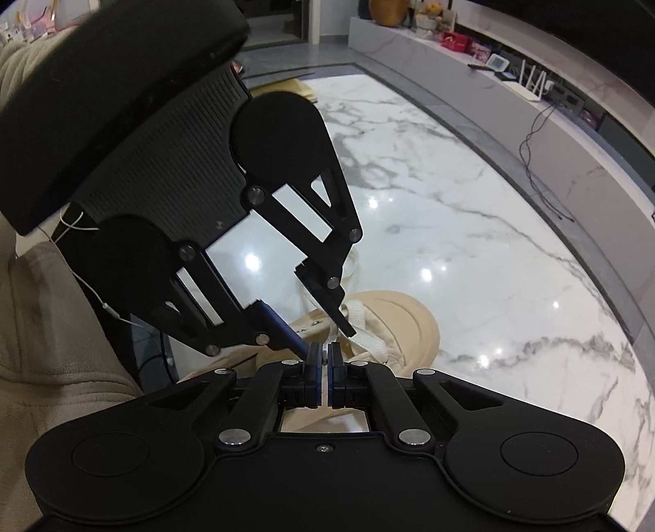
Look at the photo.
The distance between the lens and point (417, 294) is three hundred thirty-seven millimetres.
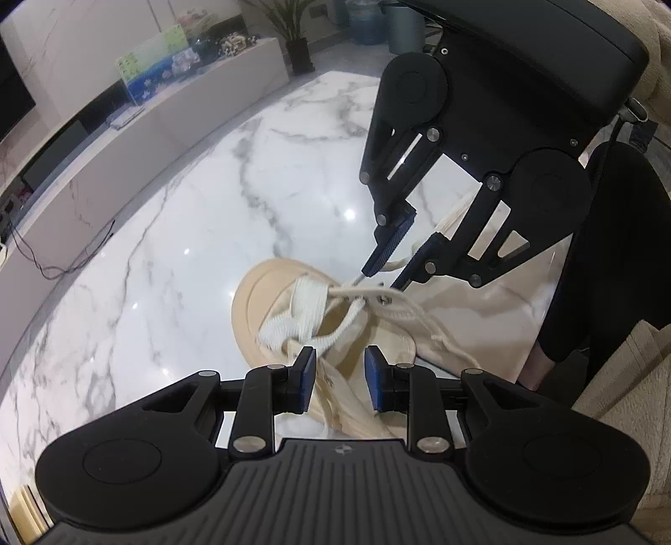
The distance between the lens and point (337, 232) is three hundred fifty millimetres.
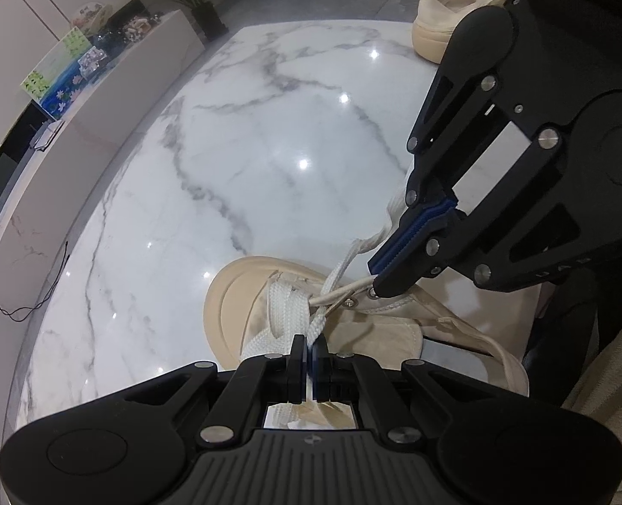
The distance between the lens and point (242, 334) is two hundred six millimetres.
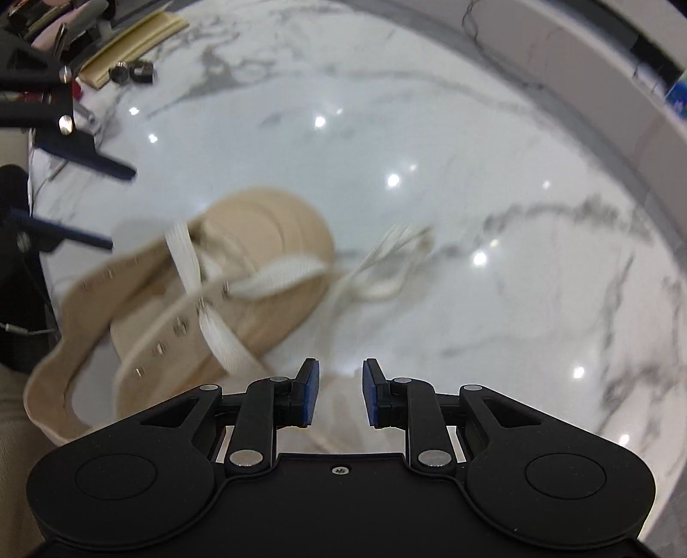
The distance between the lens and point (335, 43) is three hundred thirty-four millimetres.
